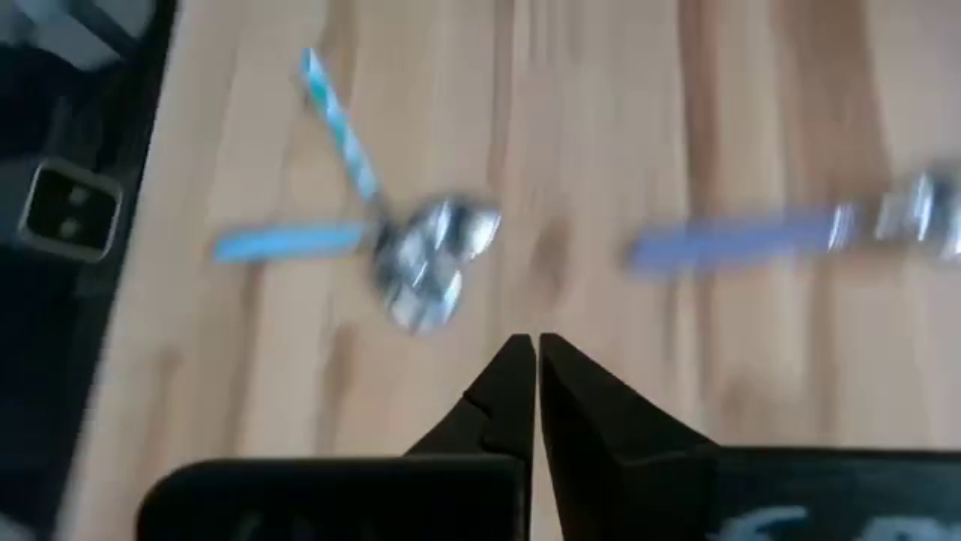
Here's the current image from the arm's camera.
Which side should I shove the pale blue spoon handle at (322,239) from, right or left, so it slides out of the frame across the closer side edge?
right

Hooking the purple handle at (698,247) and towing it leftward across the picture would take it which way, toward the centre or away from the centre?
toward the centre

If the photo is flipped horizontally, on which side of the purple handle at (698,247) would the pale blue spoon handle at (322,239) appear: left or right?
right

